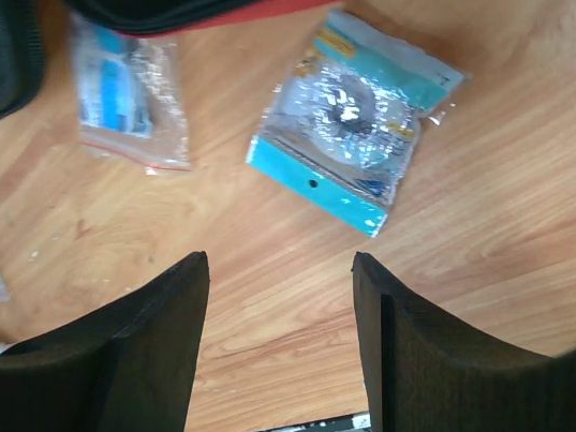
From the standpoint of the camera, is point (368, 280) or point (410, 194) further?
point (410, 194)

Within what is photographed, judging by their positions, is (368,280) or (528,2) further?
(528,2)

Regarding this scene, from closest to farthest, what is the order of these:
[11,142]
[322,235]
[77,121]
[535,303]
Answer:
[535,303] < [322,235] < [77,121] < [11,142]

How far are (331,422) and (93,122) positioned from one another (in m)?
0.252

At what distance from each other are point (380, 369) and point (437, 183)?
135mm

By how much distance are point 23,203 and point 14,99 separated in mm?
195

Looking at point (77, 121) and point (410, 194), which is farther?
point (77, 121)

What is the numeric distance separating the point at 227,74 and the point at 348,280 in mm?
130

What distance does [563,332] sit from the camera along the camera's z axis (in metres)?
0.219

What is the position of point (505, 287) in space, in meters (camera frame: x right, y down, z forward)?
(0.106, 0.035, 0.222)

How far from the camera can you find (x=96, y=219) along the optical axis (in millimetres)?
334

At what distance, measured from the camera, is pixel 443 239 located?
0.739ft

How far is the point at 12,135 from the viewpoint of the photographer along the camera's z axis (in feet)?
1.102

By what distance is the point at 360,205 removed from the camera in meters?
0.229

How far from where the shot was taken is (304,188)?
9.50 inches

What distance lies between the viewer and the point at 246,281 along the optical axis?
296 mm

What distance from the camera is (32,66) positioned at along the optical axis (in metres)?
0.174

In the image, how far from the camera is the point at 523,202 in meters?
0.201

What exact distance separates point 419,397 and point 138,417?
0.051 meters

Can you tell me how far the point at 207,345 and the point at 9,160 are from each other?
8.07 inches

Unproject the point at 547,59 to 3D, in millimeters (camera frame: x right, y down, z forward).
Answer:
(101, -61, 175)

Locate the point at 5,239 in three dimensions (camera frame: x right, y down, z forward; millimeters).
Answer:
(-242, 20, 400)

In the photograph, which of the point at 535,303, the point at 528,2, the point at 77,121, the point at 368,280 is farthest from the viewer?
the point at 77,121
